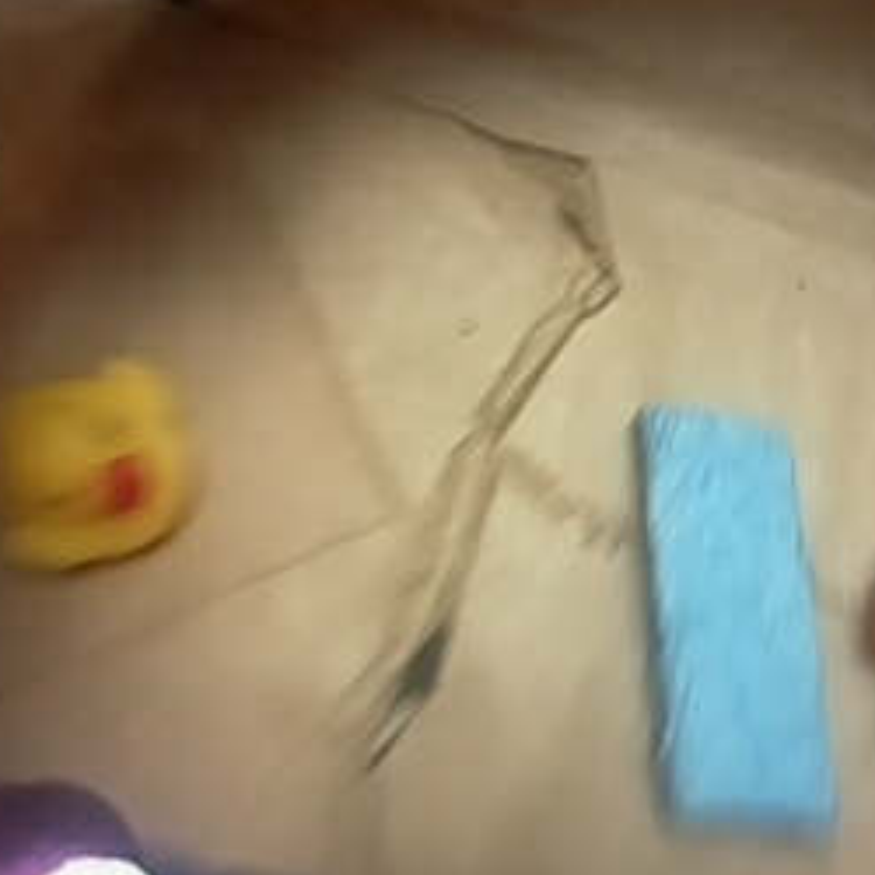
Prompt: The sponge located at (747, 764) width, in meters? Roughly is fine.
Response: 0.03

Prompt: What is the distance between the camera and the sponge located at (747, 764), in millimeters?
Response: 187

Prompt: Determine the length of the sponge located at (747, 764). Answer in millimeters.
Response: 71

